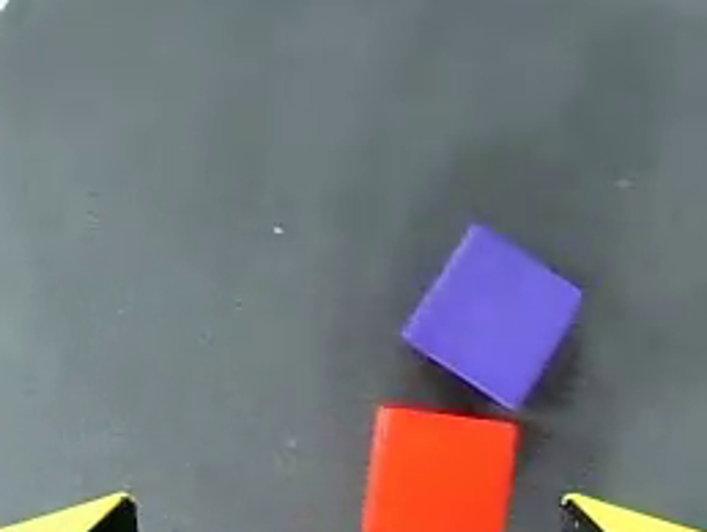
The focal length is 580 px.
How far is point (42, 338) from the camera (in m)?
0.160
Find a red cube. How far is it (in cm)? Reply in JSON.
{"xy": [439, 481], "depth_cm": 11.6}
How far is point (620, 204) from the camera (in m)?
0.147
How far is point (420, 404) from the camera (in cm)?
14.6
